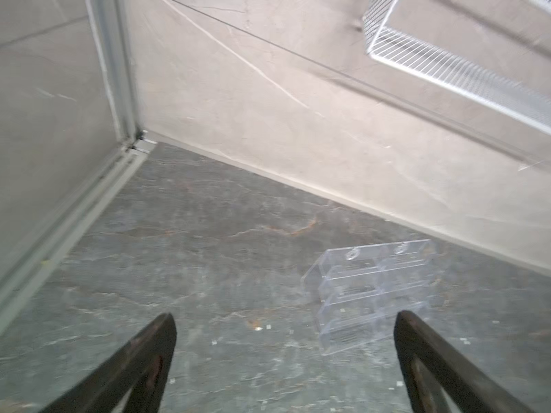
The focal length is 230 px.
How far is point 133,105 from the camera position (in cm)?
44.4

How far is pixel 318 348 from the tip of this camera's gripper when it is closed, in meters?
0.278

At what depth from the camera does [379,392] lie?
319 millimetres

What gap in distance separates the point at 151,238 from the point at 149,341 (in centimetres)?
31.0

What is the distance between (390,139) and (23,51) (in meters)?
0.526

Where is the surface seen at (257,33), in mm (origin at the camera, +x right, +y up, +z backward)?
(-27, 245, -340)

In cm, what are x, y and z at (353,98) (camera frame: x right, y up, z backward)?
(13.4, 17.3, -38.2)

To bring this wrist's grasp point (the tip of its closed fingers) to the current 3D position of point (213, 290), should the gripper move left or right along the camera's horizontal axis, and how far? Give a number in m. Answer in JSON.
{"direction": "left", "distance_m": 0.090}

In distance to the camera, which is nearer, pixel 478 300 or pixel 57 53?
pixel 57 53

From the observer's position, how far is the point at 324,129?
43.0 centimetres

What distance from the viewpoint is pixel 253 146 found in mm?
480

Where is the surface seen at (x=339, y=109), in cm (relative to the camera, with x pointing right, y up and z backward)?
(11.5, 16.2, -39.9)

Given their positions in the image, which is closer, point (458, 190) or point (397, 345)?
point (397, 345)

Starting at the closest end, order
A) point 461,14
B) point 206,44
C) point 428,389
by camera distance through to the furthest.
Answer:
point 428,389 < point 461,14 < point 206,44

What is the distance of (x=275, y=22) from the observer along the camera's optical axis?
32.6 centimetres

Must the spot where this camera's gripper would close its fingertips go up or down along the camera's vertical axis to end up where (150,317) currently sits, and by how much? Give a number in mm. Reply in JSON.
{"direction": "down", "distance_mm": 81}

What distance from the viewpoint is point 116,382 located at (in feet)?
0.216

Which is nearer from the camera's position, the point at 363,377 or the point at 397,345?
the point at 397,345

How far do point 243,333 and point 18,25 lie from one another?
0.418 meters

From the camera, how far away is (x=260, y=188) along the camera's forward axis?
46.7 centimetres

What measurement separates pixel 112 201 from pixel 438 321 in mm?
578

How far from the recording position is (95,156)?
41.8 cm

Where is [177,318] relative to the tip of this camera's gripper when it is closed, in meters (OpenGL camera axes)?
(-0.127, -0.086, -0.210)

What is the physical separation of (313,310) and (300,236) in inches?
4.80

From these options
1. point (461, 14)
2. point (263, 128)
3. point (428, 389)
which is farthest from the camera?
point (263, 128)

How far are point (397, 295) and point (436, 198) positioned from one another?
0.235 metres

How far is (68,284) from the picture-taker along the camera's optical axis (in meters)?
0.297
